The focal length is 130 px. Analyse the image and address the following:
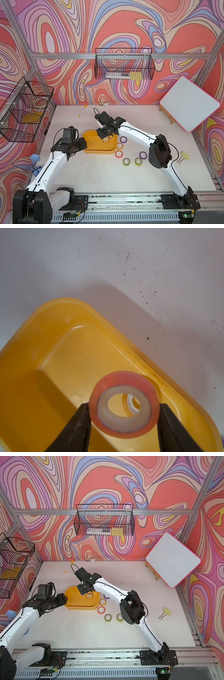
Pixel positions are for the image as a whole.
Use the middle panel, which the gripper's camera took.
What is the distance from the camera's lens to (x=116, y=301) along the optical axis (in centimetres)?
20.4

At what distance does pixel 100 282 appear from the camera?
0.694ft

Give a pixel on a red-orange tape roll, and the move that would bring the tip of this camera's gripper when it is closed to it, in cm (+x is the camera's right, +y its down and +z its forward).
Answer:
[123,381], offset (-0.4, -2.3, -0.5)

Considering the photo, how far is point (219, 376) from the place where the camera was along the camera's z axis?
0.165 metres

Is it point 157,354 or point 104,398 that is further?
point 157,354

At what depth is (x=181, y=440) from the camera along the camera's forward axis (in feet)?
0.189

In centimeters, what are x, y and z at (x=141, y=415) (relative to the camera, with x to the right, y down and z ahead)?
(2.3, 5.4, 9.4)

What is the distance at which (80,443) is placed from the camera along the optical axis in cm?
8.0

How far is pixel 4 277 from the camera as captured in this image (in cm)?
24.4

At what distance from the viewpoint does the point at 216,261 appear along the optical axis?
0.180 meters

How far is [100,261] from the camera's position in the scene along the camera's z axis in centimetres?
21.5

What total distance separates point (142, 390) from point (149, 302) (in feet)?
0.470

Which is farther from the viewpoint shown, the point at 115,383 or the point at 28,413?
the point at 28,413

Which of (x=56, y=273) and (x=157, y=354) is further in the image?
(x=56, y=273)

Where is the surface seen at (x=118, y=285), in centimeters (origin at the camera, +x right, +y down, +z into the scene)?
(1.1, -8.3, 20.6)

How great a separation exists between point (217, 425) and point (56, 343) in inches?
10.51

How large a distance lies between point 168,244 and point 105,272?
0.372ft

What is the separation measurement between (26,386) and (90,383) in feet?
0.330
